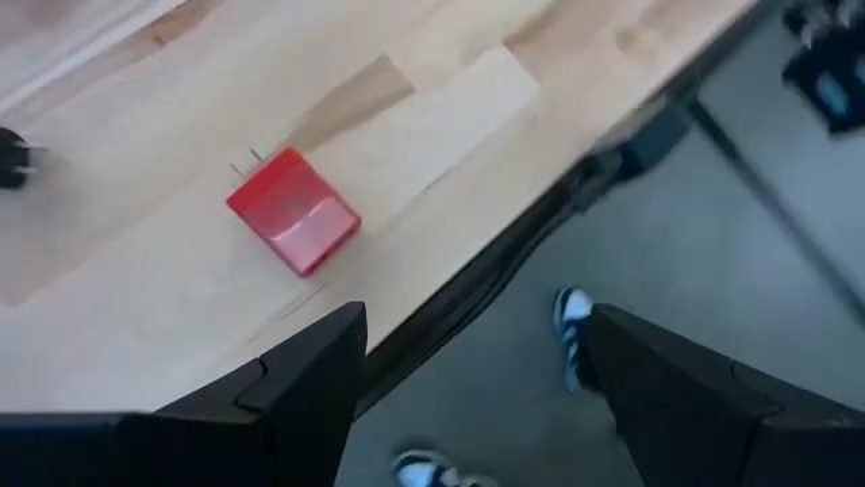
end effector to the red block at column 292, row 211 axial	12.1 cm
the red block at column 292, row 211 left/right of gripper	left
